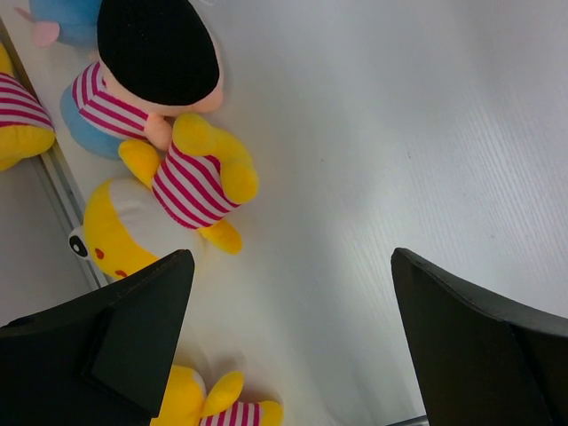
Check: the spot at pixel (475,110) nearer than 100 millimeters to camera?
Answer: No.
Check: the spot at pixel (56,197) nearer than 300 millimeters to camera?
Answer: No.
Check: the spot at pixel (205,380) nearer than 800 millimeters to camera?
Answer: Yes.
